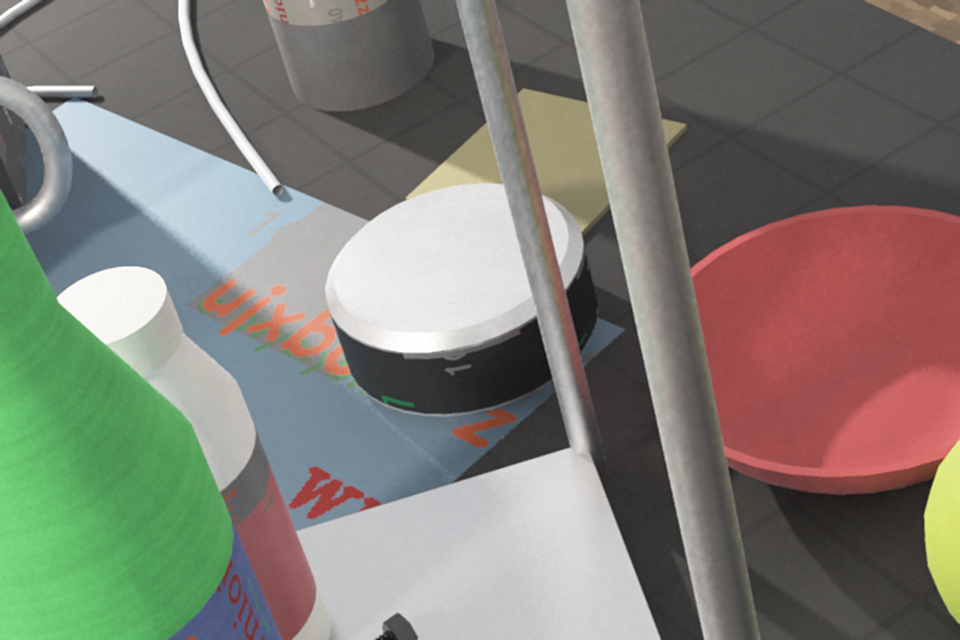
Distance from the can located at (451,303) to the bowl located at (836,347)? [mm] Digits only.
119
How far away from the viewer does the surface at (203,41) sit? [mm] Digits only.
841
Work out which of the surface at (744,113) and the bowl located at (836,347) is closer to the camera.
bowl located at (836,347)
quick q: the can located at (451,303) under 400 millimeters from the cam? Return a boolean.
False
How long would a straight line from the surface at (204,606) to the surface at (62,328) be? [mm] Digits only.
65
